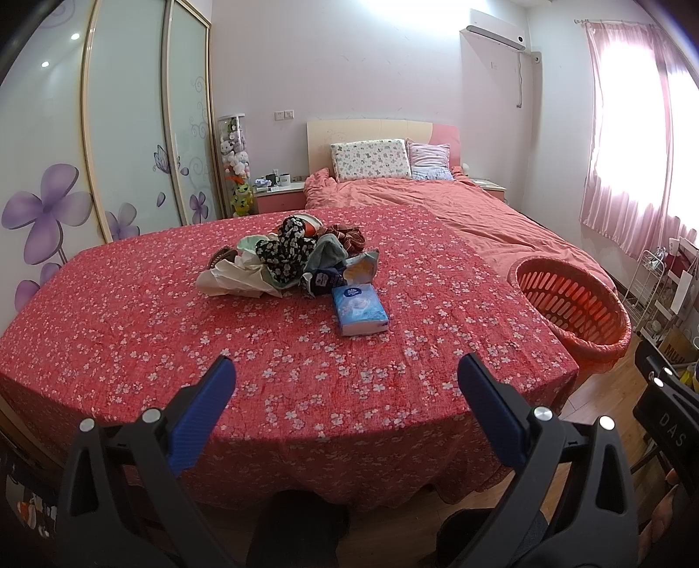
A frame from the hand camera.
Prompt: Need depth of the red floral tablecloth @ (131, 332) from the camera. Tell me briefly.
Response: The red floral tablecloth @ (131, 332) has a depth from the camera of 27.4 cm.

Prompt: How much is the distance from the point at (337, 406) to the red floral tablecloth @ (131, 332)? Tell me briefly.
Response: The point at (337, 406) and the red floral tablecloth @ (131, 332) are 29.5 cm apart.

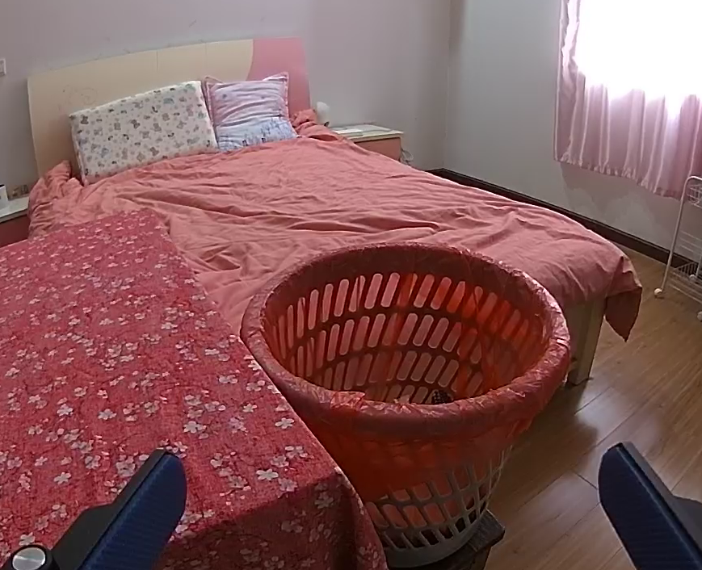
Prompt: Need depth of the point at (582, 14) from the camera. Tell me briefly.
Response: The point at (582, 14) has a depth from the camera of 205.8 cm.

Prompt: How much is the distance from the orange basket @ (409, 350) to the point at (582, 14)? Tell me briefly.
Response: The orange basket @ (409, 350) and the point at (582, 14) are 236.2 cm apart.

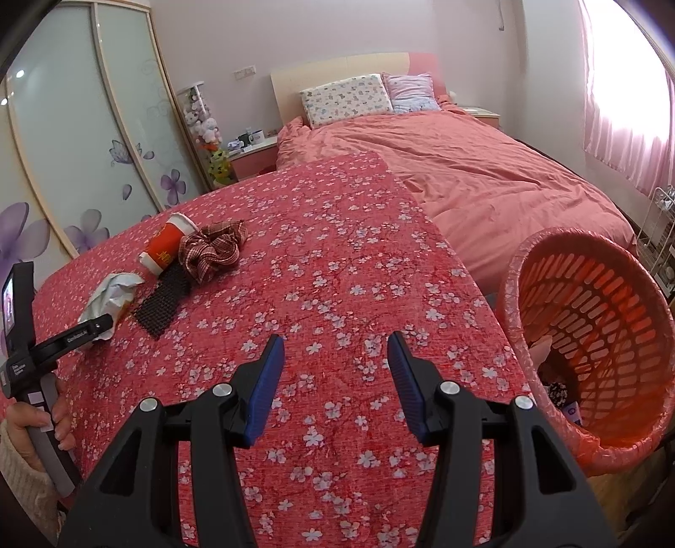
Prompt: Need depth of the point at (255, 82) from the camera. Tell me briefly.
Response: The point at (255, 82) has a depth from the camera of 159.7 cm.

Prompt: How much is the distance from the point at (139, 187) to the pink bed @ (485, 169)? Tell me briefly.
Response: The point at (139, 187) and the pink bed @ (485, 169) are 183.1 cm apart.

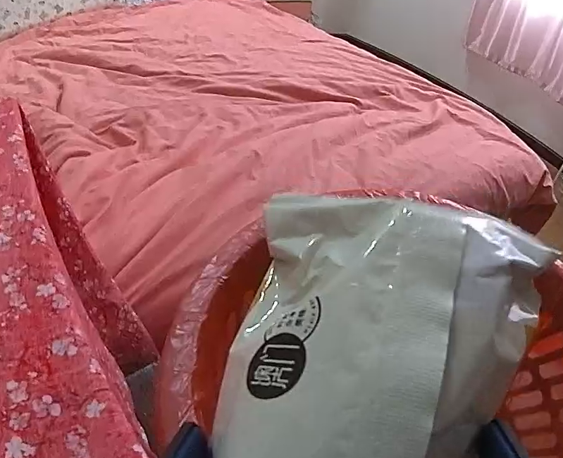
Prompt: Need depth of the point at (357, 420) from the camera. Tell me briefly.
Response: The point at (357, 420) has a depth from the camera of 8.3 cm.

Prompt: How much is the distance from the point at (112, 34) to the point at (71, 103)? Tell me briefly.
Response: The point at (112, 34) and the point at (71, 103) are 61.3 cm apart.

